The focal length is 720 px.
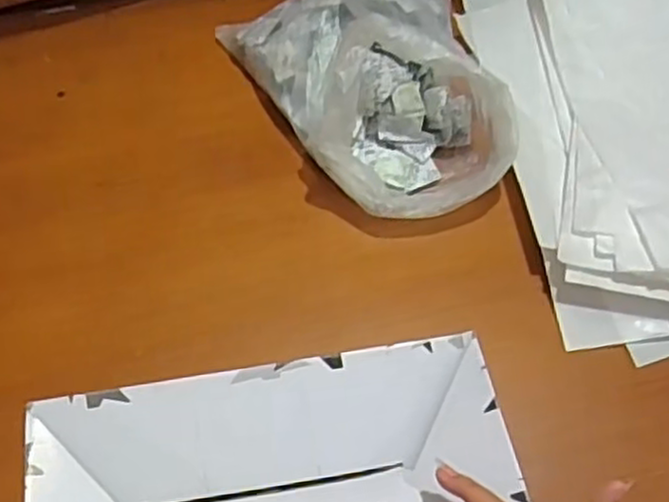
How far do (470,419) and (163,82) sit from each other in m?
0.439

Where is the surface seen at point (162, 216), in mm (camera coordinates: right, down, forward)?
(-148, -29, 618)

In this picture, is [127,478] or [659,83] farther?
[659,83]

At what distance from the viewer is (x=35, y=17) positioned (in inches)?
29.33

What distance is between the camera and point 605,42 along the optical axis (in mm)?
682

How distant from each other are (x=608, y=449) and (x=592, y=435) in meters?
0.014

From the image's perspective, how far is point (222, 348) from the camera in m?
0.562

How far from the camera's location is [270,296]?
0.583m

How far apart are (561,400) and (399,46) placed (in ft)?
0.964

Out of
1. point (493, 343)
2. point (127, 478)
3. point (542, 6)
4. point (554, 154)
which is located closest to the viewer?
point (127, 478)

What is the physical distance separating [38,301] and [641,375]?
47.3 centimetres

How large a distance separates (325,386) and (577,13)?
1.483ft

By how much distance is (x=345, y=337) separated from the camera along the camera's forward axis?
57.0cm

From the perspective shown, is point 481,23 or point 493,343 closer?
point 493,343

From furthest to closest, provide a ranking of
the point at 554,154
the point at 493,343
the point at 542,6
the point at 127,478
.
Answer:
the point at 542,6 > the point at 554,154 > the point at 493,343 > the point at 127,478

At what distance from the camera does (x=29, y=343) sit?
555 mm

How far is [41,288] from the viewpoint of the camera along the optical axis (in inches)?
22.84

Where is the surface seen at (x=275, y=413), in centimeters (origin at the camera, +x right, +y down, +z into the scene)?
(-3.6, 9.8, 43.0)

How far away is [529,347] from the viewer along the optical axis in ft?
1.847

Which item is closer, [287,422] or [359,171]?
[287,422]

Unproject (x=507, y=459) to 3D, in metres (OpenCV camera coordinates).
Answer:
(0.098, 0.119, 0.410)

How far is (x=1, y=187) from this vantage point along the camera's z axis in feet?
2.033

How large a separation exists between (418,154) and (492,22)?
201 millimetres
